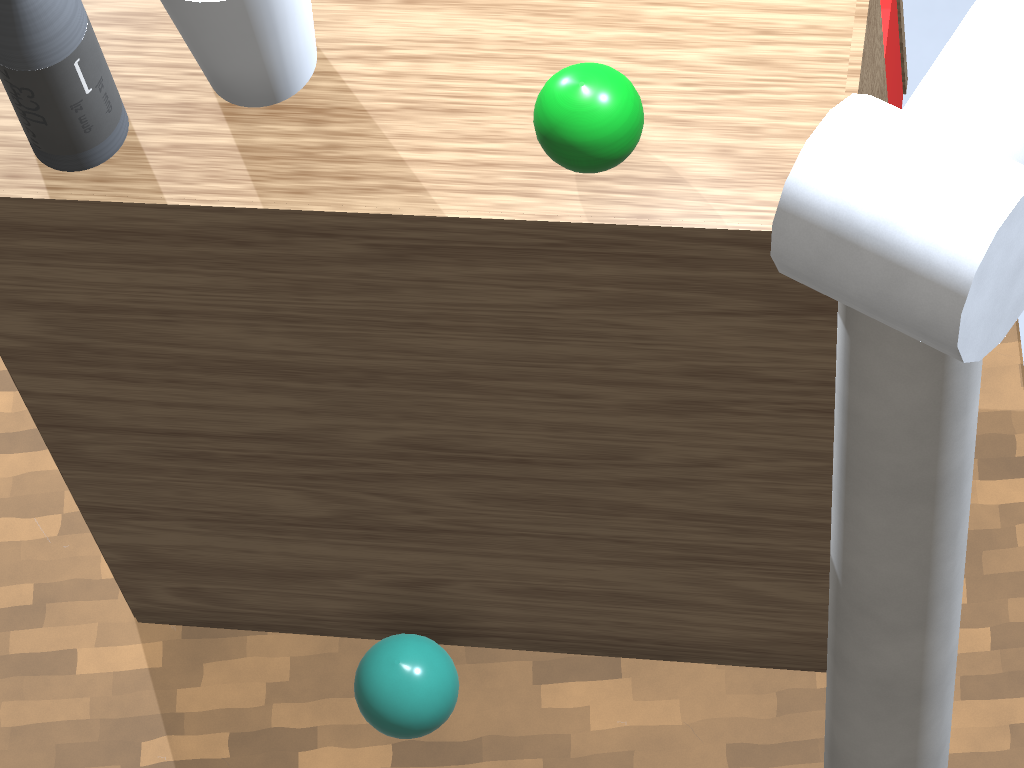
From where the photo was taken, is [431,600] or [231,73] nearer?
[231,73]

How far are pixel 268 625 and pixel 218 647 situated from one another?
0.037 m

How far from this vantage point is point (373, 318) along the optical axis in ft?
5.711

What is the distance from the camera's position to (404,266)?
169.2 cm

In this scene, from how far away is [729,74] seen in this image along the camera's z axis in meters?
1.668

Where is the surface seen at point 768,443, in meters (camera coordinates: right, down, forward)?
(0.144, 0.033, 1.788)

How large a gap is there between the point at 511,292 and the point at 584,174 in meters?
0.086

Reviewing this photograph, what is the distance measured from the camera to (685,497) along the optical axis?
1.855 meters

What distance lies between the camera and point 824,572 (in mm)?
1905

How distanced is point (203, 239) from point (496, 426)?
0.725ft

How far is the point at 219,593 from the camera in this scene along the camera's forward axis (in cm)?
205.5

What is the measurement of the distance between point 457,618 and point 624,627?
0.109 metres

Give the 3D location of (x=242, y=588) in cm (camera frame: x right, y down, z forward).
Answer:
(-17.3, 13.1, 204.4)

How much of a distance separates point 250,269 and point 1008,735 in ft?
1.931

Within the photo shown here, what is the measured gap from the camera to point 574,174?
1648 mm

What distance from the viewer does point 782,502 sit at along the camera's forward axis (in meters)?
1.842

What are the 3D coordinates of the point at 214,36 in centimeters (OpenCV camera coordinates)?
(-15.3, -17.9, 163.9)

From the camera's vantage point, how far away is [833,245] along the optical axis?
53.64 inches

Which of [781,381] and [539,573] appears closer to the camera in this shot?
[781,381]

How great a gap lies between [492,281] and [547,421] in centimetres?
14.1

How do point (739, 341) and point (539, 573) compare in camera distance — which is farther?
point (539, 573)
